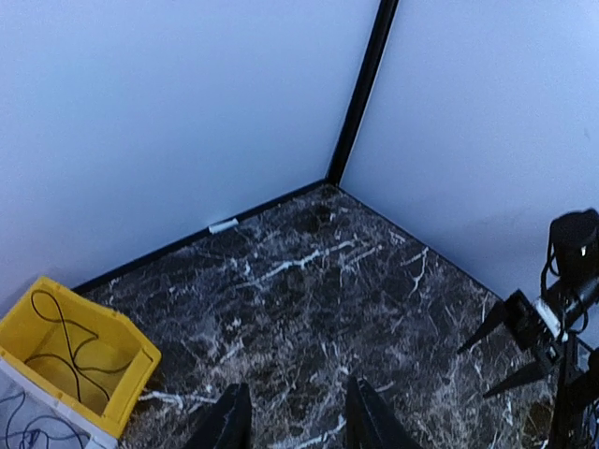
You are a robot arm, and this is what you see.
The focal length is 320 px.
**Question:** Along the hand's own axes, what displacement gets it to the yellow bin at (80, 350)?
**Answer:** left by 27.6 cm, down by 19.3 cm, forward by 17.3 cm

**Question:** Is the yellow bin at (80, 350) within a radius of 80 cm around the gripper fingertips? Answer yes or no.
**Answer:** yes

